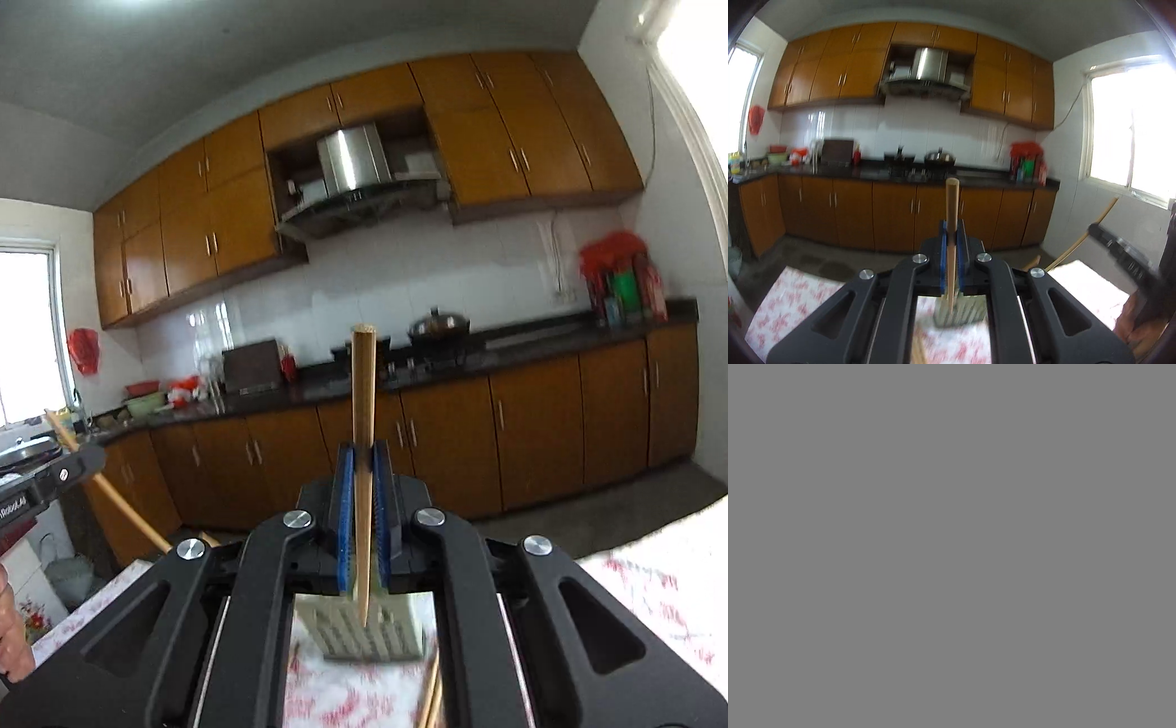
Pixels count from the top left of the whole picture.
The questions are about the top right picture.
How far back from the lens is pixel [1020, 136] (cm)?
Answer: 211.0cm
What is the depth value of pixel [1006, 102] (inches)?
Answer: 63.3in
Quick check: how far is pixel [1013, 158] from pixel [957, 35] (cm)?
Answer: 162.5cm
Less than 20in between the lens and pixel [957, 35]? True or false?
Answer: false
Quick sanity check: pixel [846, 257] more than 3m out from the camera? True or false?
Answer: false
